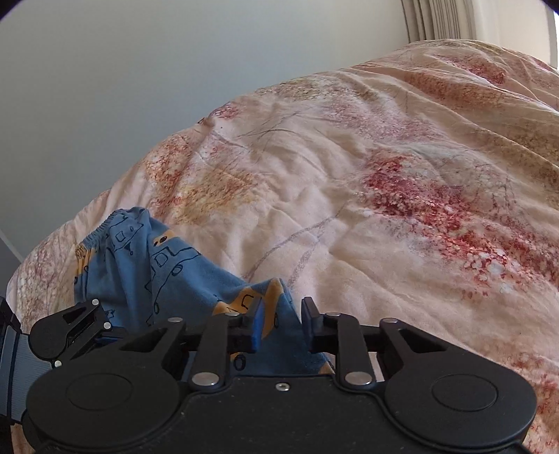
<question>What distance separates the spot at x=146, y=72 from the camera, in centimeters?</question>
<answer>Roughly 94.7 cm.</answer>
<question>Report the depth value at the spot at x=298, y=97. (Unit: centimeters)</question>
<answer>Its depth is about 41.8 cm.</answer>
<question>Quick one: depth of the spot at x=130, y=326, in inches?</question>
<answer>It's about 7.6 in away.</answer>
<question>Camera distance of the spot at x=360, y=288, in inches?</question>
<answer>Its depth is about 7.0 in.</answer>
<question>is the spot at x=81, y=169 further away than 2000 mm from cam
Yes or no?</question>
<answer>no</answer>
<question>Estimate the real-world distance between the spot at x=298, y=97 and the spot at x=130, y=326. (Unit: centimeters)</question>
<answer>Looks like 43.2 cm.</answer>
